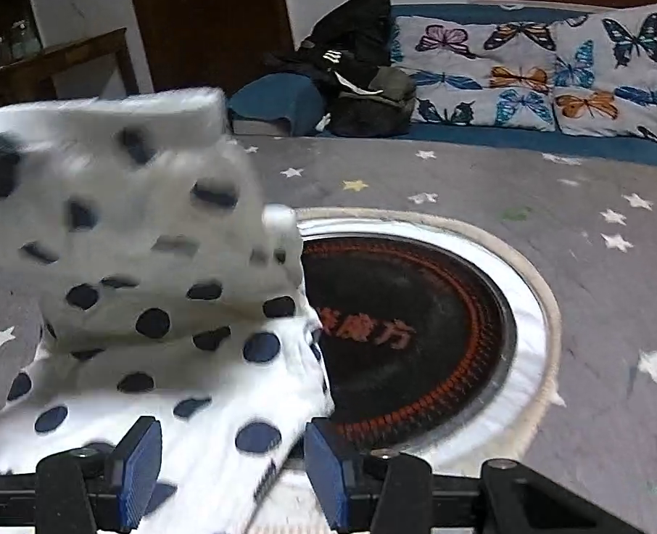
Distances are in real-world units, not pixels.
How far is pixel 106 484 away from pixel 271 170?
1.692 ft

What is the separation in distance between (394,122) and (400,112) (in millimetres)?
48

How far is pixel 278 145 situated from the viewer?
656mm

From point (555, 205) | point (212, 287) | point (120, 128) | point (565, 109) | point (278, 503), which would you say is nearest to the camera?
point (120, 128)

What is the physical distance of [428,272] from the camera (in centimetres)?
38.4

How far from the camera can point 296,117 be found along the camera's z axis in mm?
1522

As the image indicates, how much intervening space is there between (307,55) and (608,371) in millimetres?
1619

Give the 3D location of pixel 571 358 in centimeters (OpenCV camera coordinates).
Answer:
(14.3, 5.0, 28.7)

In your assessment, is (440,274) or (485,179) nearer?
(440,274)

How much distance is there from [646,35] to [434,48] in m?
0.770

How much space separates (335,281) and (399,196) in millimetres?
142

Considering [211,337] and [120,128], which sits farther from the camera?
[211,337]

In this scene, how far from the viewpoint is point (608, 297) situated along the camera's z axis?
1.085 feet

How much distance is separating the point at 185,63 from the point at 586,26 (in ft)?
6.459

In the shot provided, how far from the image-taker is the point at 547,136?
5.047 ft

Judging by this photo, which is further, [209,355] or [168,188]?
[209,355]

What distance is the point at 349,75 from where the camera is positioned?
1.636 meters

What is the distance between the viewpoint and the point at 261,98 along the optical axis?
5.015 ft

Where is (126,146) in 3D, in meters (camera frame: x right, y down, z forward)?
(-0.078, -0.049, 0.198)

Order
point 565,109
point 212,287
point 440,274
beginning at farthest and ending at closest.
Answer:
1. point 565,109
2. point 440,274
3. point 212,287

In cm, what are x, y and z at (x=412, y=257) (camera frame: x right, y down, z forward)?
(6.4, -0.7, 40.5)

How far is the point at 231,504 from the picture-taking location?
0.214 metres

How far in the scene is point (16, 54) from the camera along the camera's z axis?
8.055 feet
